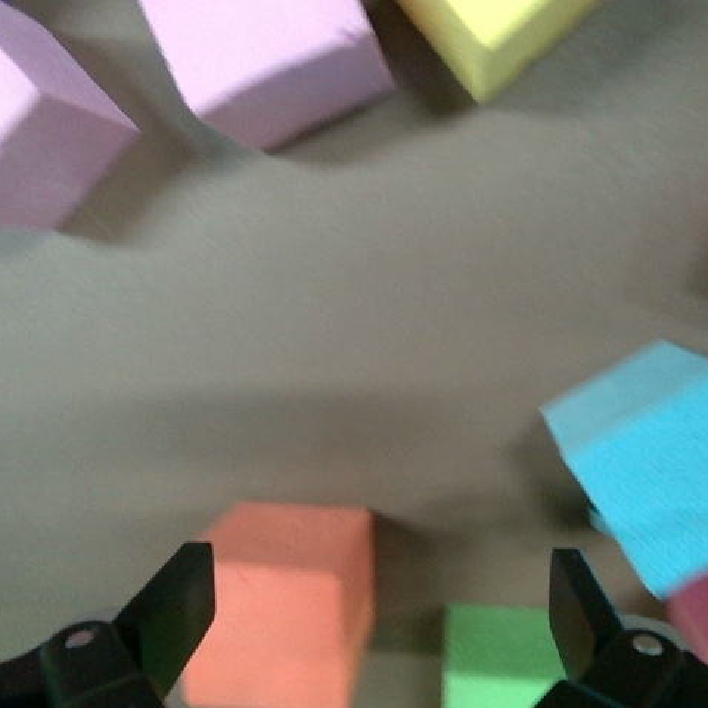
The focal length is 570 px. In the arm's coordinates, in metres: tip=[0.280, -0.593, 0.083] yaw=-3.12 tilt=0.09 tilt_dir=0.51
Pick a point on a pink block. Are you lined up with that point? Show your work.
Pink block: pixel (33, 132)
Where the gripper would land: (413, 472)
Offset right in the image: about -0.126 m
Offset up in the image: about 0.139 m
Image right, in the arm's axes = (cos(yaw), sin(yaw)) = (cos(-3.12), sin(-3.12)) = (-1.000, -0.022)
Image up, in the arm's axes = (-sin(yaw), cos(yaw)) = (0.022, -1.000)
Move = offset right * image right + offset up * image up = -0.126 * (-1.000, -0.022) + 0.139 * (0.022, -1.000) = (0.129, -0.136) m
New position = tip + move = (0.280, -0.593) + (0.129, -0.136) = (0.409, -0.729) m
Length of the move = sqrt(0.129^2 + (-0.136)^2) = 0.187 m
Lined up (within 0.02 m)? 0.187 >= 0.02, so no
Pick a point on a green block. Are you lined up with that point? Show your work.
Green block: pixel (500, 657)
Where the gripper would land: (413, 472)
Offset right in the image: about 0.037 m
Offset up in the image: about -0.062 m
Image right, in the arm's axes = (cos(yaw), sin(yaw)) = (cos(-3.12), sin(-3.12)) = (-1.000, -0.022)
Image up, in the arm's axes = (-sin(yaw), cos(yaw)) = (0.022, -1.000)
Move = offset right * image right + offset up * image up = 0.037 * (-1.000, -0.022) + (-0.062) * (0.022, -1.000) = (-0.038, 0.061) m
New position = tip + move = (0.280, -0.593) + (-0.038, 0.061) = (0.242, -0.532) m
Length of the move = sqrt((-0.038)^2 + 0.061^2) = 0.072 m
Lined up (within 0.02 m)? 0.072 >= 0.02, so no
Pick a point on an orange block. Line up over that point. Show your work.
Orange block: pixel (285, 642)
Where the gripper would land: (413, 472)
Offset right in the image: about -0.042 m
Offset up in the image: about -0.045 m
Image right, in the arm's axes = (cos(yaw), sin(yaw)) = (cos(-3.12), sin(-3.12)) = (-1.000, -0.022)
Image up, in the arm's axes = (-sin(yaw), cos(yaw)) = (0.022, -1.000)
Move = offset right * image right + offset up * image up = -0.042 * (-1.000, -0.022) + (-0.045) * (0.022, -1.000) = (0.041, 0.046) m
New position = tip + move = (0.280, -0.593) + (0.041, 0.046) = (0.321, -0.547) m
Length of the move = sqrt(0.041^2 + 0.046^2) = 0.062 m
Lined up before the move (within 0.02 m)? 0.062 >= 0.02, so no
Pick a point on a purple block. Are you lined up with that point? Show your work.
Purple block: pixel (264, 70)
Where the gripper would land: (413, 472)
Offset right in the image: about -0.039 m
Offset up in the image: about 0.151 m
Image right, in the arm's axes = (cos(yaw), sin(yaw)) = (cos(-3.12), sin(-3.12)) = (-1.000, -0.022)
Image up, in the arm's axes = (-sin(yaw), cos(yaw)) = (0.022, -1.000)
Move = offset right * image right + offset up * image up = -0.039 * (-1.000, -0.022) + 0.151 * (0.022, -1.000) = (0.042, -0.150) m
New position = tip + move = (0.280, -0.593) + (0.042, -0.150) = (0.322, -0.743) m
Length of the move = sqrt(0.042^2 + (-0.150)^2) = 0.156 m
Lined up (within 0.02 m)? 0.156 >= 0.02, so no
